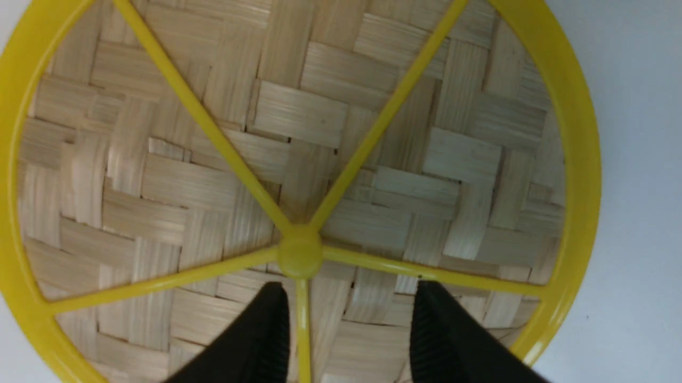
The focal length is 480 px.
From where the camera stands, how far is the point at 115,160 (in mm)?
151

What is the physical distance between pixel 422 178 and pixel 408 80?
0.104 ft

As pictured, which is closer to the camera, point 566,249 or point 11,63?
point 11,63

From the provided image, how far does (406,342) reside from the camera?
172 mm

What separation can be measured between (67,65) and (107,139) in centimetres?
2.6

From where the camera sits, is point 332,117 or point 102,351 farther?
point 102,351

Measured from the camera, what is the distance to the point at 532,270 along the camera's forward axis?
0.18 metres

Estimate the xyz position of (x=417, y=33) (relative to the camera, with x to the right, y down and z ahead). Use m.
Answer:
(0.023, -0.052, 0.152)

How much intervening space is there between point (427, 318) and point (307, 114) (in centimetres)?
7.4

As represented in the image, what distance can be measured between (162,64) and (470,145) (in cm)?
10.0

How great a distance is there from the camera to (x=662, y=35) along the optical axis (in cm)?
17.7

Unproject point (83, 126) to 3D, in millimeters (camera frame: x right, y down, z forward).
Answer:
(-81, -22, 151)

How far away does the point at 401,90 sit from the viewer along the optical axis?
0.498 feet

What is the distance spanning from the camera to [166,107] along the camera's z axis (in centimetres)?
14.8

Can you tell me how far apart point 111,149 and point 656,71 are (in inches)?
7.64

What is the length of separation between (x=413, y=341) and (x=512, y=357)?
3.8 centimetres

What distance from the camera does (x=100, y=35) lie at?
14.8cm

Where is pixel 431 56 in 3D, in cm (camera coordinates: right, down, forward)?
(2.8, -4.5, 15.3)

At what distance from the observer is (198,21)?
0.480ft

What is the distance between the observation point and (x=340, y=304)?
162 mm
